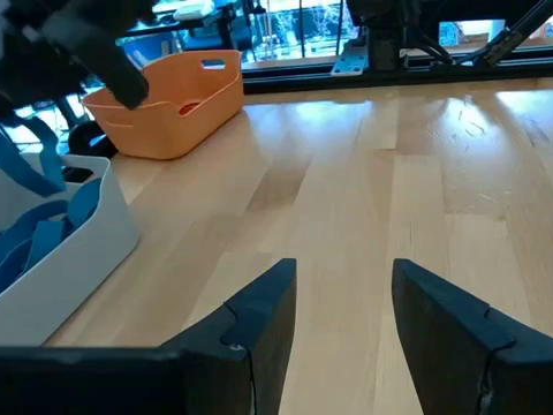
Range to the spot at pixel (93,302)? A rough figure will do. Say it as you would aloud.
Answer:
thirty-one centimetres
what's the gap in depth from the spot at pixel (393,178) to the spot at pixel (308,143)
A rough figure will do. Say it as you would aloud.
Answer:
nine centimetres
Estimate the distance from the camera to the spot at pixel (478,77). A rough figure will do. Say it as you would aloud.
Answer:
fifty centimetres
